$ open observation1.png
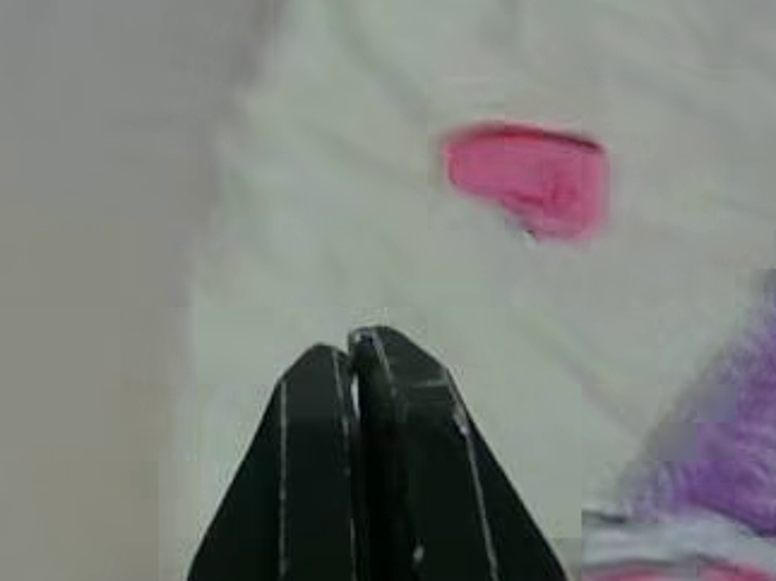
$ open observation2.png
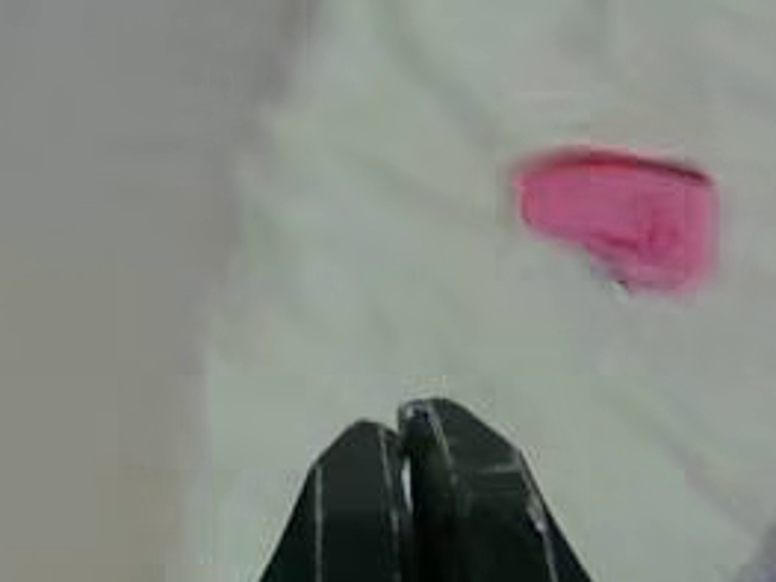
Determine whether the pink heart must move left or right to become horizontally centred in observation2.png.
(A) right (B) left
(B)
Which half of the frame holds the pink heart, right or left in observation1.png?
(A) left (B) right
(B)
